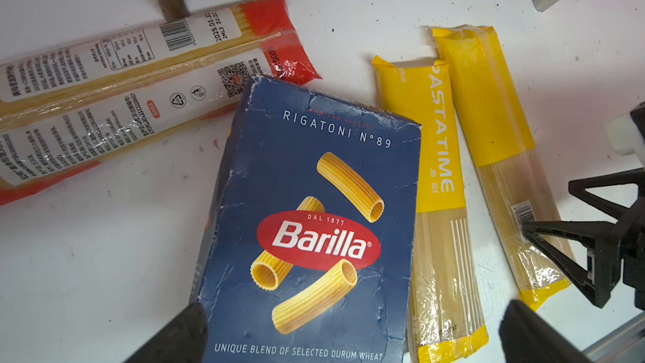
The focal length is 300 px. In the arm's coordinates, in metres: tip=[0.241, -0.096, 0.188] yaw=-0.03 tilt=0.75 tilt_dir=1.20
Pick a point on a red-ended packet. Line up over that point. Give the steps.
Red-ended packet: pixel (1, 148)
Going straight down, the gripper lands at: (299, 275)
Offset right in the image ≈ -0.188 m
Offset up in the image ≈ 0.075 m
Image right, in the arm's axes = (cos(yaw), sin(yaw)) = (cos(-0.03), sin(-0.03)) = (1.000, -0.030)
Image up, in the arm's axes = (-sin(yaw), cos(yaw)) = (0.030, 1.000)
Move = offset right · image right + offset up · image up = -0.188 · (1.000, -0.030) + 0.075 · (0.030, 1.000) = (-0.186, 0.081) m
Target = tip + move = (0.241, -0.096) + (-0.186, 0.081) = (0.055, -0.015) m
Length of the move = √((-0.186)² + 0.081²) = 0.203 m
Lined up before the move (within 0.02 m)? 0.203 ≥ 0.02, so no
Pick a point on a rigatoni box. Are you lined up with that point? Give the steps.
Rigatoni box: pixel (301, 283)
Going straight down, the gripper lands at: (299, 275)
Offset right in the image ≈ 0.001 m
Offset up in the image ≈ -0.005 m
Image right, in the arm's axes = (cos(yaw), sin(yaw)) = (cos(-0.03), sin(-0.03)) = (1.000, -0.030)
Image up, in the arm's axes = (-sin(yaw), cos(yaw)) = (0.030, 1.000)
Move = offset right · image right + offset up · image up = 0.001 · (1.000, -0.030) + (-0.005) · (0.030, 1.000) = (0.001, -0.005) m
Target = tip + move = (0.241, -0.096) + (0.001, -0.005) = (0.242, -0.101) m
Length of the move = √(0.001² + (-0.005)²) = 0.005 m
Lined up (within 0.02 m)? 0.005 < 0.02, so yes
